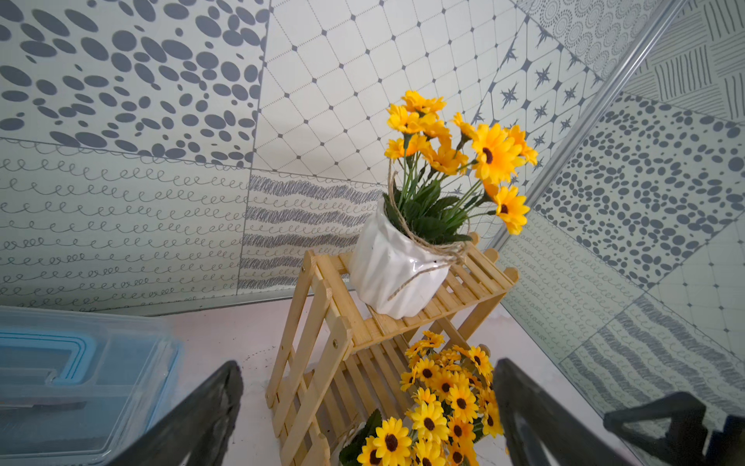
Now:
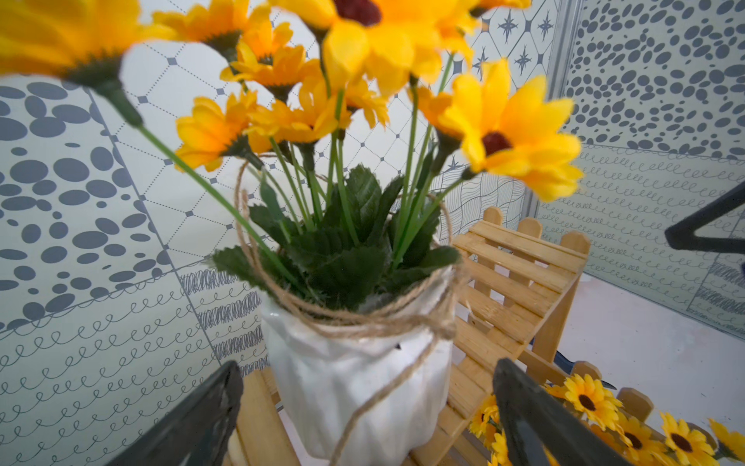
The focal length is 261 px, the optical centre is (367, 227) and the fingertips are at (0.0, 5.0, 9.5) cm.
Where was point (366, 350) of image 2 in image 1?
[425, 256]
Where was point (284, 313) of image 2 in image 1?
[397, 230]
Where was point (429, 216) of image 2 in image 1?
[462, 220]
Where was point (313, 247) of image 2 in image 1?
[412, 208]
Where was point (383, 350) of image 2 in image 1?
[429, 260]
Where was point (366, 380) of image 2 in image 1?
[417, 269]
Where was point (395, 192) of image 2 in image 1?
[450, 202]
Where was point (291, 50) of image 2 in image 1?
[439, 120]
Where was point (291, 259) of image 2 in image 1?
[404, 209]
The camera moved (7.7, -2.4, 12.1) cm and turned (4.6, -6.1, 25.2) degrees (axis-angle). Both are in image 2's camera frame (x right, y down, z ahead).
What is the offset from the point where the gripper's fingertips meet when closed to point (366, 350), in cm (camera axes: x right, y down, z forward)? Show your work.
Match in image 1: (425, 256)
Lens distortion: small
Without the rotation = (425, 256) rotated by (-4.6, 6.1, -25.2) degrees = (467, 243)
Disparity in y = 243 − 350 = -107 px
Pixels from centre = 243 − 227 = 16 px
Depth = (focal length × move down − pixels from centre × move ahead) ÷ disparity = (261 × (-2.4) − 16 × 12.1) ÷ (-107) = (-626.4 − 193.6) ÷ (-107) = -820 ÷ (-107) = 7.7 cm
Right of the camera ≈ 0.0 cm
Down from the camera ≈ 3.4 cm
Offset = (right, down, depth) − fingertips = (0.0, 3.4, 7.7) − (0.0, 5.0, 9.5) = (0.0, -1.6, -1.8) cm
Between the fingers? no
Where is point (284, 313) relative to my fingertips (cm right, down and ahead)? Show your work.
Match in image 1: (397, 230)
Lens distortion: small
Without the rotation = (397, 230) rotated by (-4.6, 6.1, -25.2) degrees = (428, 231)
Disparity in x = 428 − 284 = 144 px
Pixels from centre = 428 − 367 = 61 px
Depth = (focal length × move right − pixels from centre × move ahead) ÷ disparity = (261 × 7.7 − 61 × 12.1) ÷ 144 = (2009.7 − 738.1) ÷ 144 = 1271.6 ÷ 144 = 8.8 cm
Right of the camera ≈ -2.8 cm
Down from the camera ≈ 2.7 cm
Offset = (right, down, depth) − fingertips = (-2.8, 2.7, 8.8) − (0.0, 5.0, 9.5) = (-2.8, -2.3, -0.7) cm
Between the fingers? no
